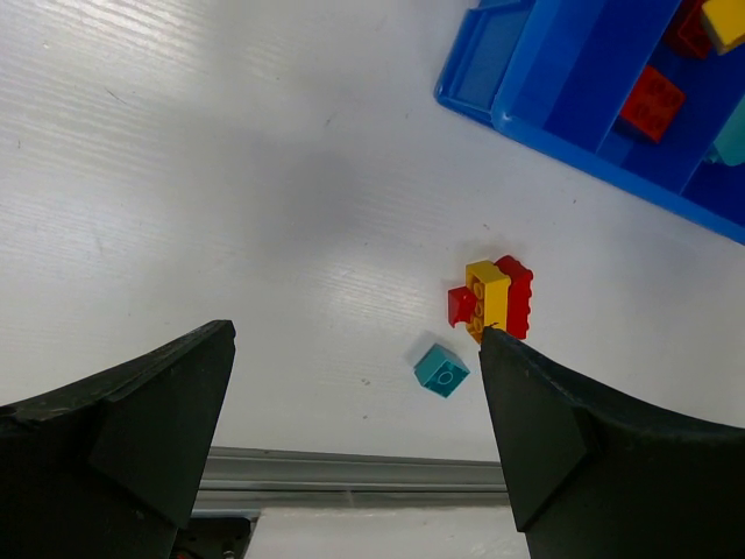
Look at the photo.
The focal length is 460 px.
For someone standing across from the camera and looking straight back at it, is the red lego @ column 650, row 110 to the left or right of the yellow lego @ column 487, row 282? Left
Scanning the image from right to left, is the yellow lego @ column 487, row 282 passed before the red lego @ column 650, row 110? No
